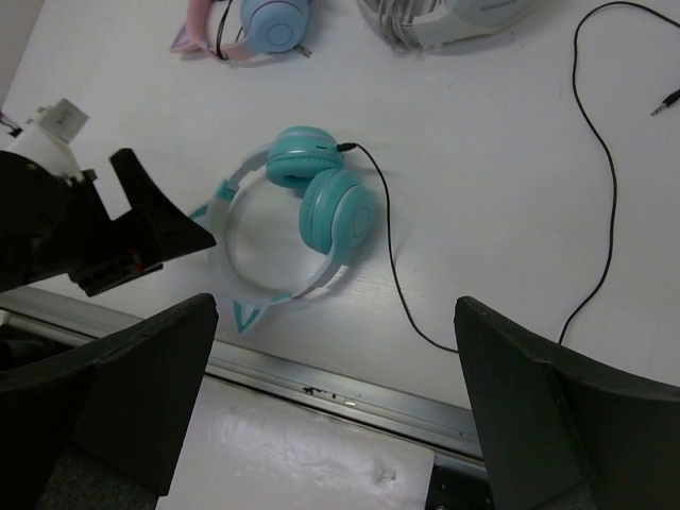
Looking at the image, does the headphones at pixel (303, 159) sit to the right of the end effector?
no
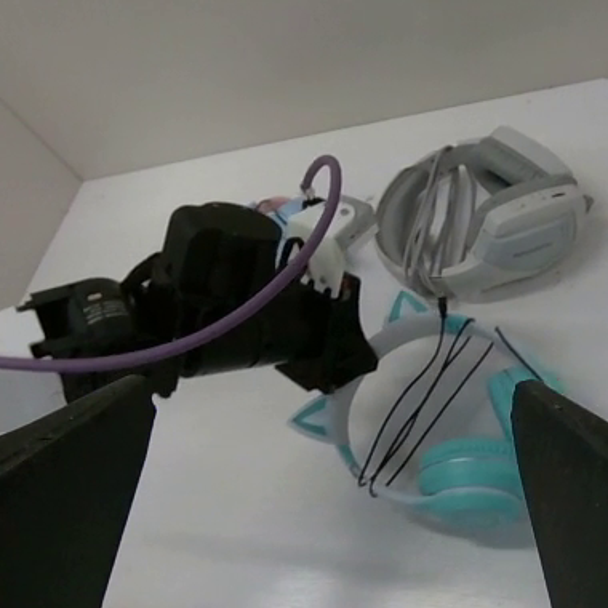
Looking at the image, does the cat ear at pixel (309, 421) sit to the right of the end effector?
no
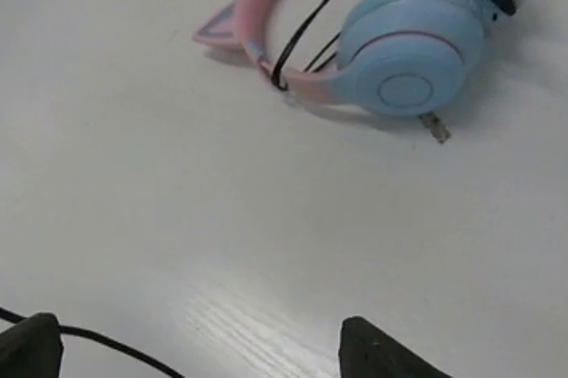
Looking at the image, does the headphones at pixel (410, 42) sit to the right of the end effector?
yes
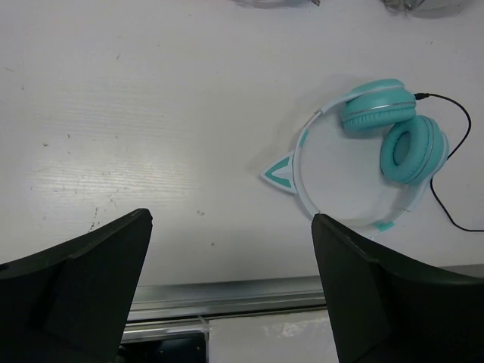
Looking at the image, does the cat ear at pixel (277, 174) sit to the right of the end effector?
yes
